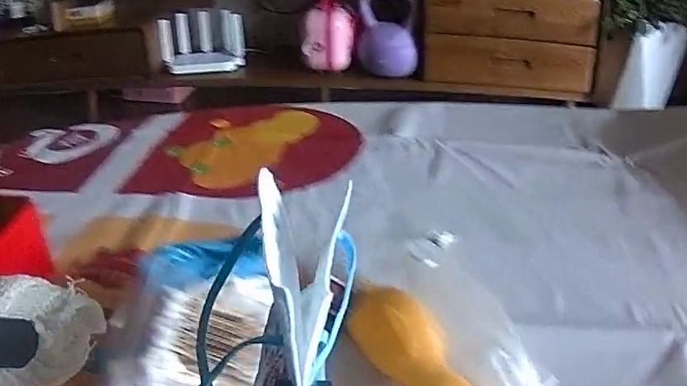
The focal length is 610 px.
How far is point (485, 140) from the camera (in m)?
0.61
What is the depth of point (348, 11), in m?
1.74
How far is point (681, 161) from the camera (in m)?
0.51
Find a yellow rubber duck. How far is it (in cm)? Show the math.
Location: (416, 348)
Endpoints: (396, 383), (445, 341)
Apparent size = sqrt((445 - 396)**2 + (383 - 341)**2) = 65 px
Physical size ~ 3.5 cm
Distance from the camera = focal length * physical size / apparent size = 610 * 3.5 / 65 = 32.8 cm
